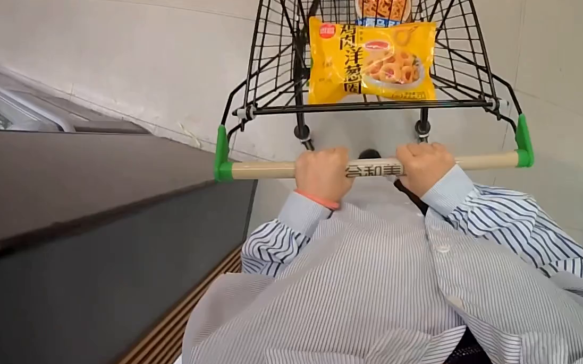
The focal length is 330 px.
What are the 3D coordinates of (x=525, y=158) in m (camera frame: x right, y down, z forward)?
(0.370, -0.026, 0.427)

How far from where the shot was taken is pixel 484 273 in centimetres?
23.2

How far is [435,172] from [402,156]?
0.185ft

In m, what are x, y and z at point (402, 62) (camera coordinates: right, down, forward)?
(0.217, -0.239, 0.594)

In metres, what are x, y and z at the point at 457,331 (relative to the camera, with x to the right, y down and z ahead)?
(0.100, 0.102, 0.177)

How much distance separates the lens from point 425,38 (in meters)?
0.595

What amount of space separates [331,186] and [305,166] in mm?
46

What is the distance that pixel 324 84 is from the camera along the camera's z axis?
643 mm

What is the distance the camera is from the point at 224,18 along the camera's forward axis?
1279 millimetres

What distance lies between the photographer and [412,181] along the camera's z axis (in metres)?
0.457

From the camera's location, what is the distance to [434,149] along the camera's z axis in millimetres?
440

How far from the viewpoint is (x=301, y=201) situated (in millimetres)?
460

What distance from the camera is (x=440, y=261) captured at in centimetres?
25.8

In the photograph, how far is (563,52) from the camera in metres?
1.079

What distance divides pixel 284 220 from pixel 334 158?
0.373ft
